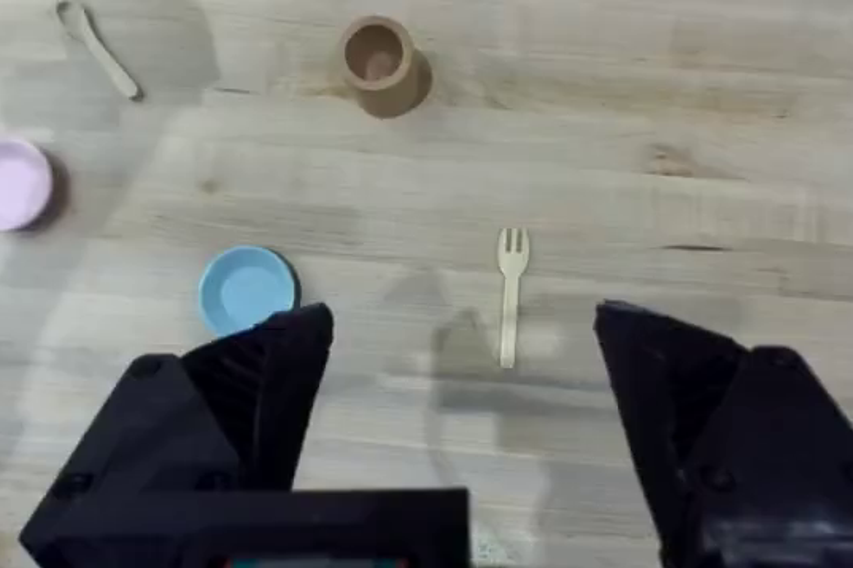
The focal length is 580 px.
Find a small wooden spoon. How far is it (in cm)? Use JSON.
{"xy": [77, 26], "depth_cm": 50.3}
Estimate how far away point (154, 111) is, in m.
0.49
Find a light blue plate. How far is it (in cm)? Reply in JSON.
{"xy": [250, 291], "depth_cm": 47.7}
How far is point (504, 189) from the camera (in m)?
0.48
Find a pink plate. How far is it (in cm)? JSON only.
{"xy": [5, 172], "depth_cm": 49.0}
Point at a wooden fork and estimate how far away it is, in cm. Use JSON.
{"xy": [513, 240], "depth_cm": 47.6}
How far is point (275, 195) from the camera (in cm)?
48.6
